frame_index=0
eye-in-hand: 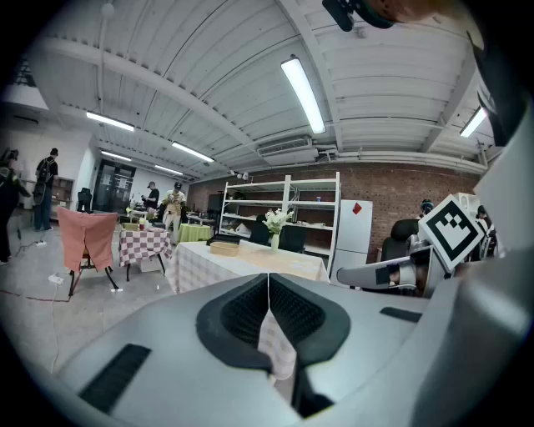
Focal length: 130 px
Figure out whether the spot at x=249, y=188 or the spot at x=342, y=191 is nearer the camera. the spot at x=342, y=191
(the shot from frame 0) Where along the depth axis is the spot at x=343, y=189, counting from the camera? 2.45 meters
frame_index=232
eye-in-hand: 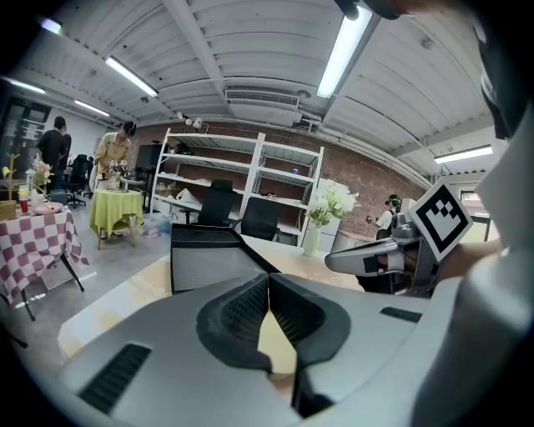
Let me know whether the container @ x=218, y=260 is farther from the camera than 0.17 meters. yep
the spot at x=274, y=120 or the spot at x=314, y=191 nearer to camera the spot at x=314, y=191
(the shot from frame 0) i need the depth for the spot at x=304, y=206 2.66 meters
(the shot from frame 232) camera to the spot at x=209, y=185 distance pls 1.88 meters
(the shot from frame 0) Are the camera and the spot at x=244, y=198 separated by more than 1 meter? yep
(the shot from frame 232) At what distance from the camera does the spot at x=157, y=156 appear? 2.16 meters
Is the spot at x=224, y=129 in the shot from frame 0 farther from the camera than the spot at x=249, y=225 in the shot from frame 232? yep
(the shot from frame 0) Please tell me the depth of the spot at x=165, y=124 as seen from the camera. 2.14 meters
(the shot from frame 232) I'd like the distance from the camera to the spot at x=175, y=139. 2.22 meters
